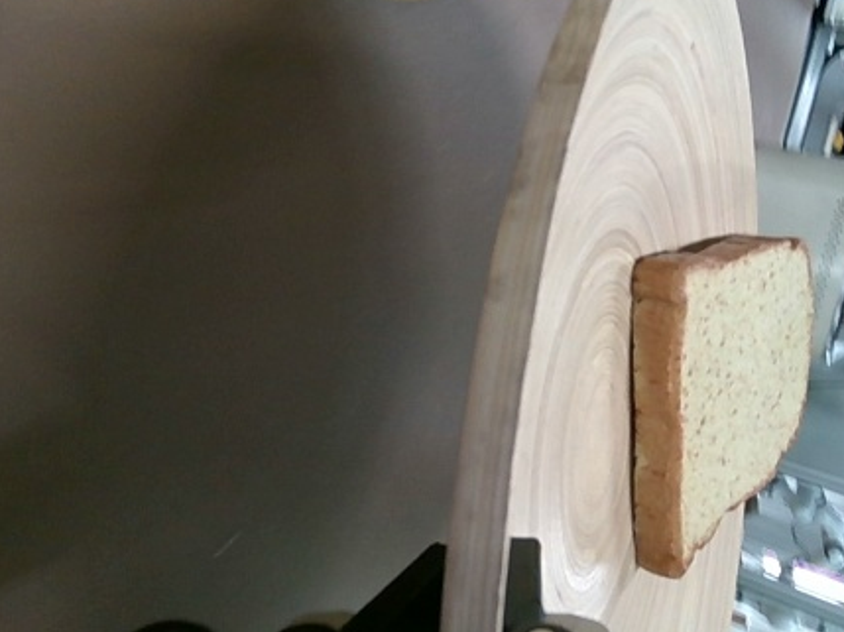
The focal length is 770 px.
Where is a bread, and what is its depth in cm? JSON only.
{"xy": [723, 314], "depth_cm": 22.4}
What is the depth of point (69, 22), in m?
0.154
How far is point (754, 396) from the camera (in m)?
0.253
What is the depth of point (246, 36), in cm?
19.7
